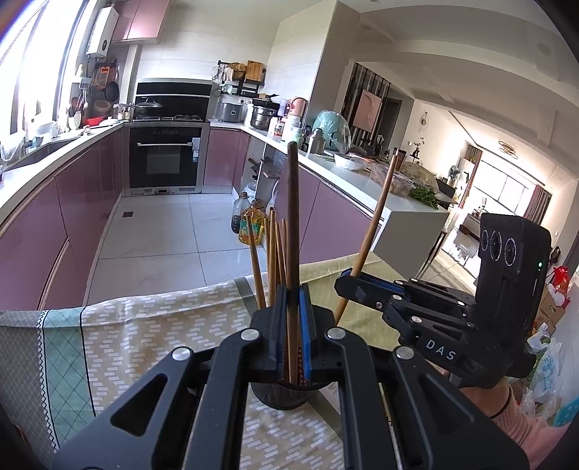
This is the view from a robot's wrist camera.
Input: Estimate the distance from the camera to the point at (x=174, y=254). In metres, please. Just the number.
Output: 1.43
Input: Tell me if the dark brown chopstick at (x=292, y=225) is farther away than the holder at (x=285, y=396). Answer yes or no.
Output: No
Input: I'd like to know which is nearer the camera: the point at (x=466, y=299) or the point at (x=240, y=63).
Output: point at (x=466, y=299)
